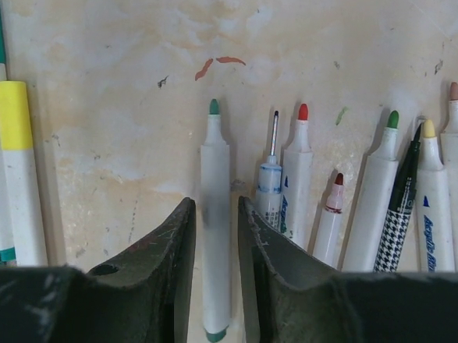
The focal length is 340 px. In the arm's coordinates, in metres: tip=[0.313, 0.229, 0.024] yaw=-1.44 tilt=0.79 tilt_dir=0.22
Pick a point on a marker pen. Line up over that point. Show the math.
Marker pen: pixel (381, 167)
Going straight down, the gripper lands at: (217, 204)
Error right in the image ≈ 0.070 m
Error up in the image ≈ 0.017 m
Image right, in the arm's axes = (cos(yaw), sin(yaw)) = (cos(-1.44), sin(-1.44)) = (0.130, -0.991)
Image up, in the arm's axes = (-sin(yaw), cos(yaw)) = (0.991, 0.130)
Move = error right · image right + error up · image up = 0.070 · (0.130, -0.991) + 0.017 · (0.991, 0.130) = (0.026, -0.067) m
Target = tip + move = (0.313, 0.229) + (0.026, -0.067) = (0.339, 0.162) m
Distance to move = √(0.026² + (-0.067)²) = 0.072 m
Lined up already (within 0.02 m)? 0.072 ≥ 0.02, so no
